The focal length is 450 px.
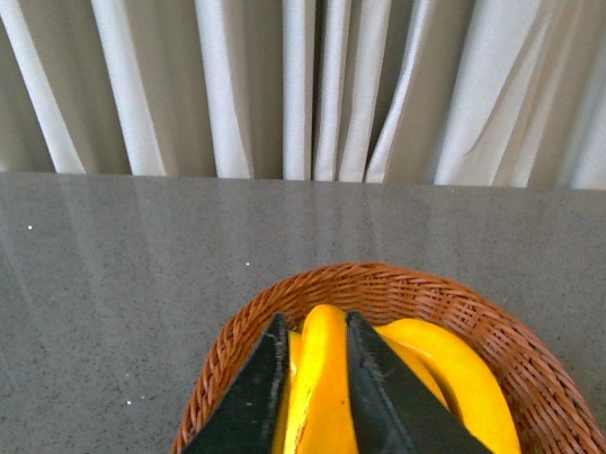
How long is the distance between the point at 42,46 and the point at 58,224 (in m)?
0.242

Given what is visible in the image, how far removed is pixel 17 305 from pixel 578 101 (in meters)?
0.717

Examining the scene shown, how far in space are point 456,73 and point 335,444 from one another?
0.503 meters

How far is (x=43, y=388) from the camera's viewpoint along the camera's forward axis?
356mm

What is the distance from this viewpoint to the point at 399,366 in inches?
3.20

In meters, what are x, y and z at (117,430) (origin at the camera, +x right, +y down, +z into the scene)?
(-0.139, 0.153, 0.327)

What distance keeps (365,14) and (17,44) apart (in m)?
0.457

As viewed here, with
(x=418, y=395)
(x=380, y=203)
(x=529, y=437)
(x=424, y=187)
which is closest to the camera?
(x=418, y=395)

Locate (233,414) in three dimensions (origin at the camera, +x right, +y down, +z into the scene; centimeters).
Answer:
(-1.1, 2.8, 6.7)

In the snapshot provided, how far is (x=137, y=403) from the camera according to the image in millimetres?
347

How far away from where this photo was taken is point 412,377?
0.258ft

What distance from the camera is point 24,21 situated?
1.819 ft

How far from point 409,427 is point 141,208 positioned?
58.6 cm

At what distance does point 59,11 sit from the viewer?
0.583m

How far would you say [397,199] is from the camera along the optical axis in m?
0.638

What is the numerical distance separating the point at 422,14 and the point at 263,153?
0.956 ft

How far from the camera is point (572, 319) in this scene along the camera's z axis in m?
0.441

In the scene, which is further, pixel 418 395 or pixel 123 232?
pixel 123 232

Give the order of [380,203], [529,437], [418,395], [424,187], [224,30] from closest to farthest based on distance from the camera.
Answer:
[418,395], [529,437], [224,30], [380,203], [424,187]

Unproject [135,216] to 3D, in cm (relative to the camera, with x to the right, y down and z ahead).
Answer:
(-22.2, -1.4, 58.5)

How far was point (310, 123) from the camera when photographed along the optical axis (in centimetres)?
62.9

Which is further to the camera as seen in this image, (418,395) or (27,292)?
(27,292)

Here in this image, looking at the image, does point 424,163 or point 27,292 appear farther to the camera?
point 424,163
